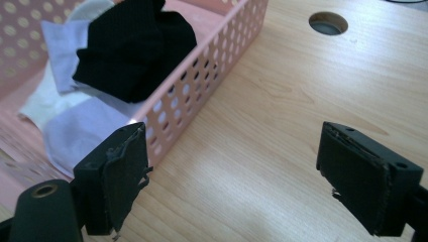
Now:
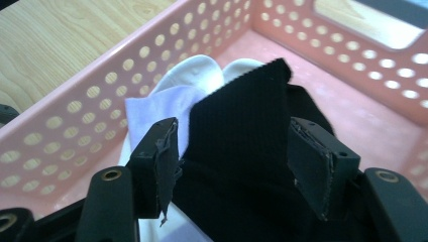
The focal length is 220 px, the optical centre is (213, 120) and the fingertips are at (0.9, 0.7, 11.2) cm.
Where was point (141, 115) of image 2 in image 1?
[57, 40]
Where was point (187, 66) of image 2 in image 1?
[91, 5]
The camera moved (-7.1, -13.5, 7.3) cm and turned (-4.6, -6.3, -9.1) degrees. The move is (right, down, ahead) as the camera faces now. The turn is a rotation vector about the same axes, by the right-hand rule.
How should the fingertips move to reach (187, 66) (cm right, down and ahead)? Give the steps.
Same point in image 1: (91, 5)
Lens distortion: small
Corrected for the turn = (91, 5) rotated by (4.6, 6.3, 9.1) degrees = (136, -28)
Parallax in y = -28 - 66 = -94 px
Pixels from centre = -28 - 120 = -148 px
Depth = (focal length × move down - pixels from centre × move ahead) / parallax = (220 × (-13.5) - (-148) × 7.3) / (-94) = (-2970 - (-1080.4)) / (-94) = -1889.6 / (-94) = 20.1 cm
Right of the camera = (x - centre x) × depth / focal length = (187 - 213) × 20.1 / 220 = -2.4 cm
Down from the camera = (y - centre y) × depth / focal length = (66 - 120) × 20.1 / 220 = -4.9 cm
From the fingertips = (right, down, depth) - fingertips = (-2.4, -4.9, 20.1) - (0.9, 0.7, 11.2) = (-3.3, -5.6, 8.9) cm
Would closing now pinch that exact spot? no
